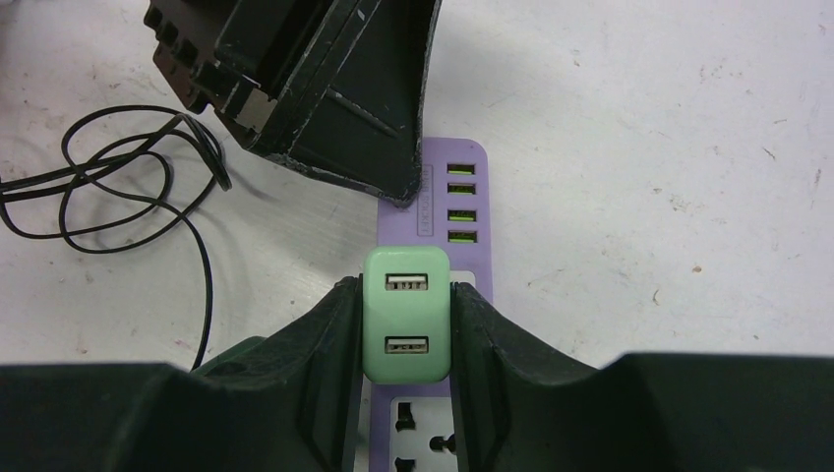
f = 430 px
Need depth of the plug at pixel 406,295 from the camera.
12.2 cm
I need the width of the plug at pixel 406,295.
2.5 cm
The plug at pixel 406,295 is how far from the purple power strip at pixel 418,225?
6.3 cm
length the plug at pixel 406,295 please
3.8 cm
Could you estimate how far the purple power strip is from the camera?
18.2 cm
